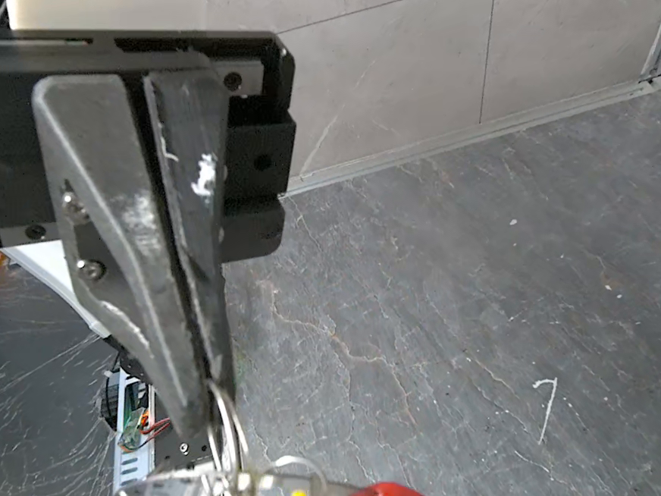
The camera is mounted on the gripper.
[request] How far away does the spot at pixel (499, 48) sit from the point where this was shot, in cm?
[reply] 75.2
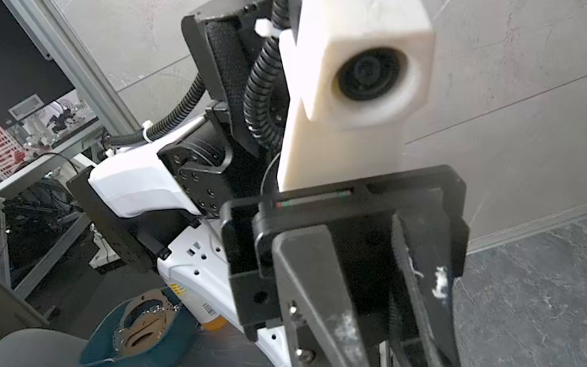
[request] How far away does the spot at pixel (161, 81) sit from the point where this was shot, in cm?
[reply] 70.0
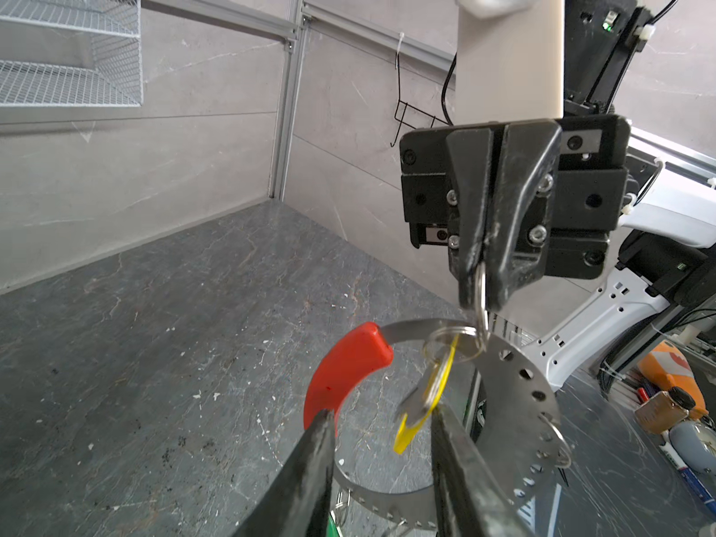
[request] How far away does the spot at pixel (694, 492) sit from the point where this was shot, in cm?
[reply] 53.6
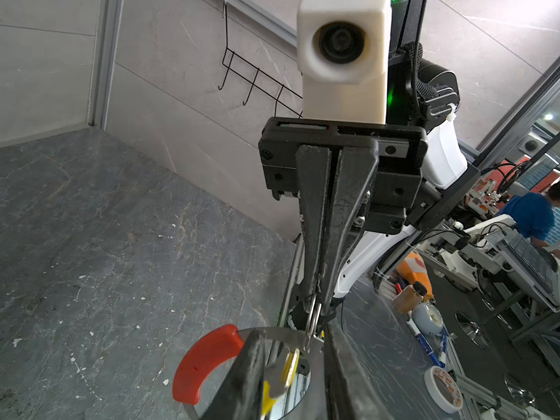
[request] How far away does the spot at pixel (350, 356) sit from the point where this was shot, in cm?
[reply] 8.0
